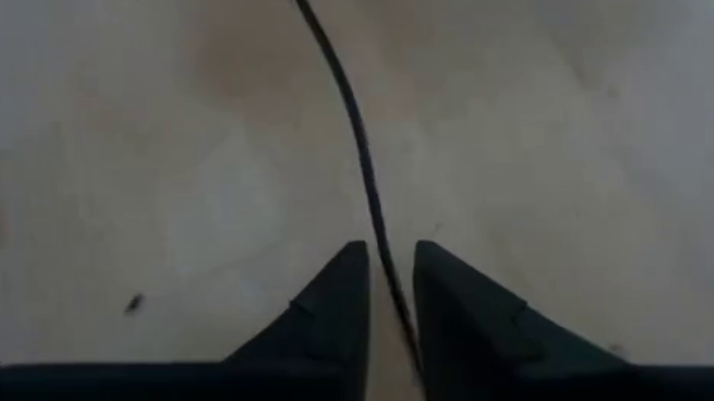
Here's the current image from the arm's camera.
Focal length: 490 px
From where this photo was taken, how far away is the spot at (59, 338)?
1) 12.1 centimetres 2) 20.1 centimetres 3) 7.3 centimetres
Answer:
1
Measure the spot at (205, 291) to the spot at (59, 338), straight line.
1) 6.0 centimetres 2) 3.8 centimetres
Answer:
2
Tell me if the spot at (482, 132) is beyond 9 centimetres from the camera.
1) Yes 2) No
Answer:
1
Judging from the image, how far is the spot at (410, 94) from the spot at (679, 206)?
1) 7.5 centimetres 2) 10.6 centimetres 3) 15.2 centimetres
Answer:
1
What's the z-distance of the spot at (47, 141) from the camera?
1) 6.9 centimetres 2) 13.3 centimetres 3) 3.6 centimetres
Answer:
2
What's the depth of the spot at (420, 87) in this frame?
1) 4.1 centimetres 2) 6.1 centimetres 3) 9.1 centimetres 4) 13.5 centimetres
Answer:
4
